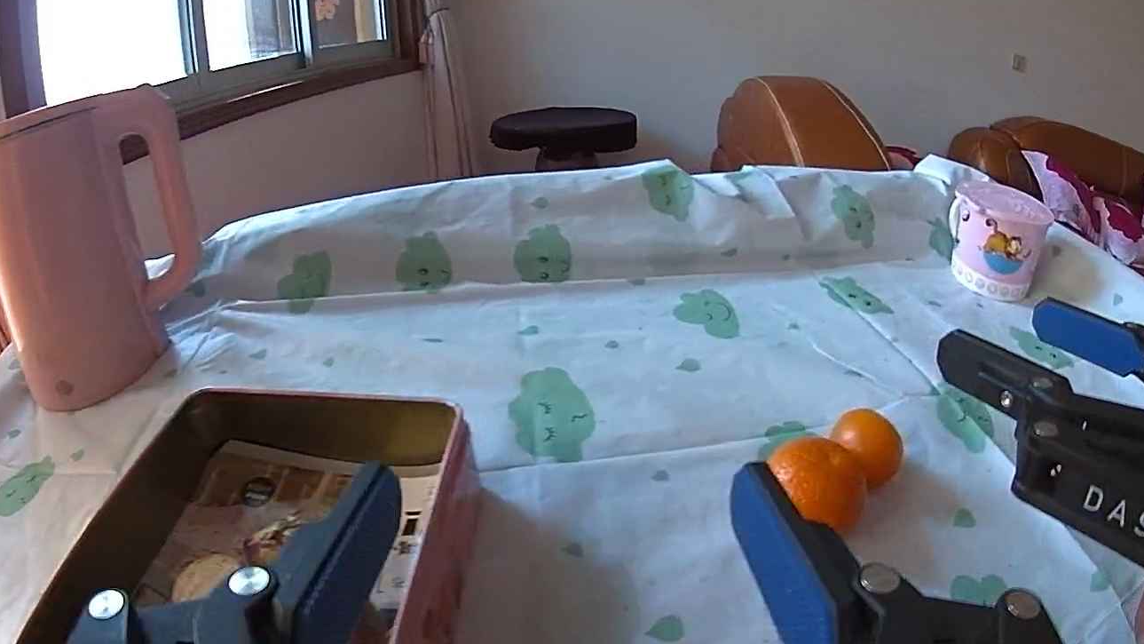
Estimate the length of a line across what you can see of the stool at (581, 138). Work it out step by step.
Actual size ≈ 57.1 cm
Opposite edges: (490, 138), (636, 138)
Size in pixels = 636 - 490 = 146 px
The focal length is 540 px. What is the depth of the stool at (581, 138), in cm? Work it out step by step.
Depth = focal length × actual size / size in pixels = 540 × 57.1 / 146 = 211.2 cm
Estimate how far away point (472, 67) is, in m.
2.34
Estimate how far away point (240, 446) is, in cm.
24.4
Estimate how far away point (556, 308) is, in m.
0.37
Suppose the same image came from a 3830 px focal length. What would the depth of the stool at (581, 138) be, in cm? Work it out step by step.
Depth = focal length × actual size / size in pixels = 3830 × 57.1 / 146 = 1497.9 cm
